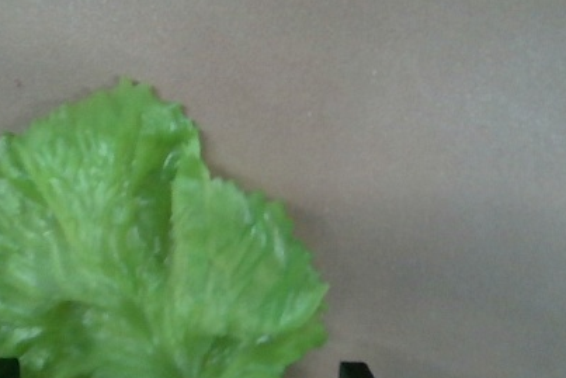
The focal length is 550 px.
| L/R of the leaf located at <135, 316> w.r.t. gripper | left |
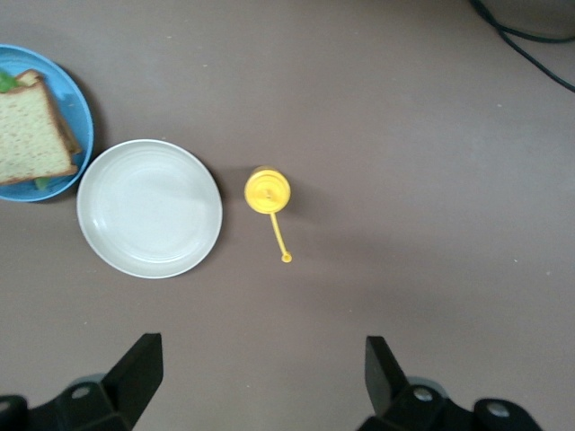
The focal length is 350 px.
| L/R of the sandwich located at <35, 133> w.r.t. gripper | left |
